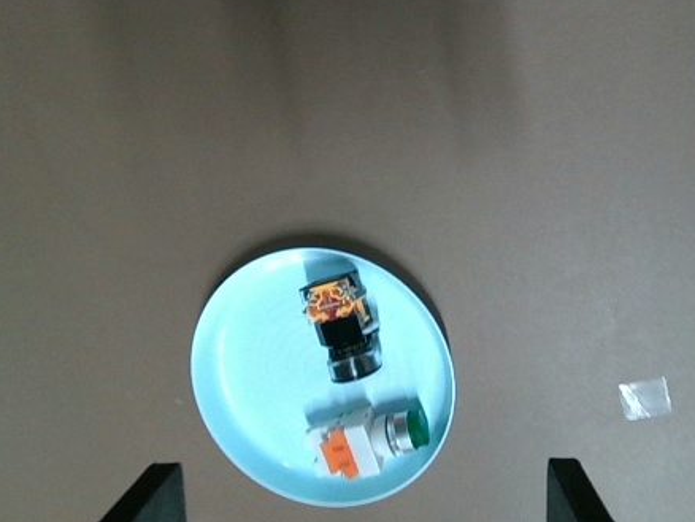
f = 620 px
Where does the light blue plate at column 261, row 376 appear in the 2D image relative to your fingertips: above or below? The light blue plate at column 261, row 376 appears above the fingertips in the 2D image.
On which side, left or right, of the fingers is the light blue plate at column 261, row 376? From what I can see, left.
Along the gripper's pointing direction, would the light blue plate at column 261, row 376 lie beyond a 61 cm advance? nope
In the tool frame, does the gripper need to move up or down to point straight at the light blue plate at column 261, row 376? You'd move down.
